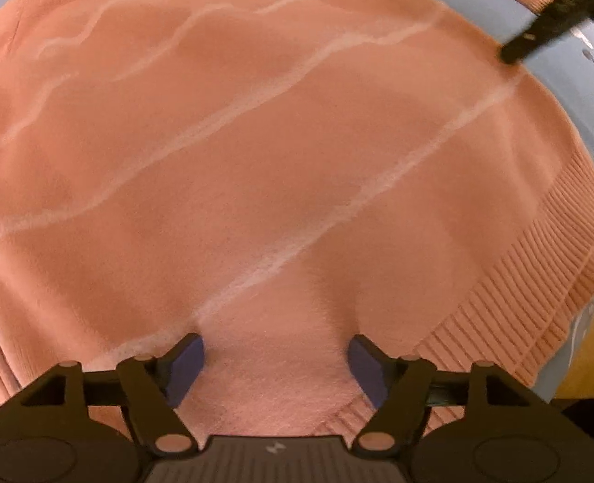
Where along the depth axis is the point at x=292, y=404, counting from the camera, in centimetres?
It's about 13.9 cm away.
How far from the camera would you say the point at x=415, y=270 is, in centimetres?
I'd say 16.6 cm.
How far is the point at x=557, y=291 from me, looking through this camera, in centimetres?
16.4 cm, roughly.
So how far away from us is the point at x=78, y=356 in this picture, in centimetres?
I'd estimate 13.2 cm.
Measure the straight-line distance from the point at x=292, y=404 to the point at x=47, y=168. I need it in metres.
Roughly 0.186 m in a straight line.
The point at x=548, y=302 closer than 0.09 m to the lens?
nope
